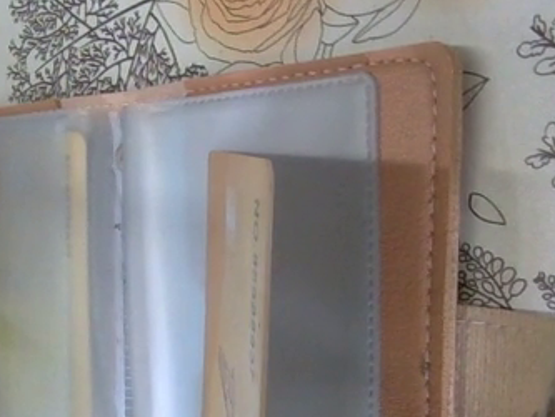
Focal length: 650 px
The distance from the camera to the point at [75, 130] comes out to 158 millimeters.
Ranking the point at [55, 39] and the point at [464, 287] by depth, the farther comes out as the point at [55, 39].
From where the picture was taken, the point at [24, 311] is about 173 millimeters away.
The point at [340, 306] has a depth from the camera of 114 millimeters.
